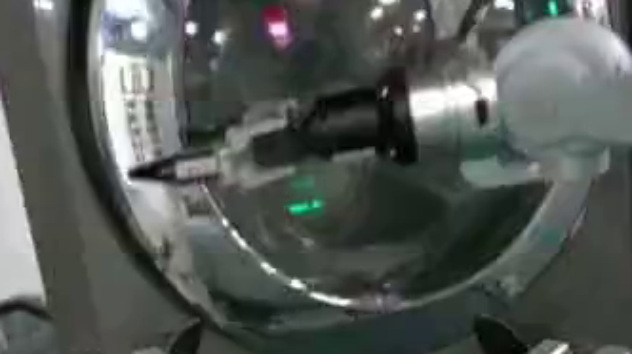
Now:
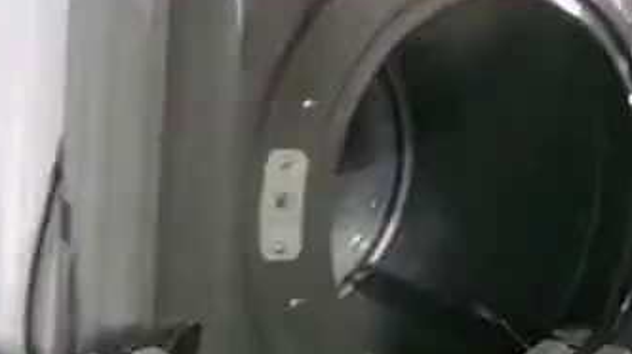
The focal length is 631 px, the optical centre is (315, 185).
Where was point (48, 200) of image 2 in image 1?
hidden
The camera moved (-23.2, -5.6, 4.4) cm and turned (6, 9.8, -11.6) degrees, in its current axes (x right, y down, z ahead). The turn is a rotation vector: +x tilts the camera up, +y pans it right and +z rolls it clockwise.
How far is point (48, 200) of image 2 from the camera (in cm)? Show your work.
Match in image 1: hidden, so can't triangulate
Depth ~ 105.7 cm
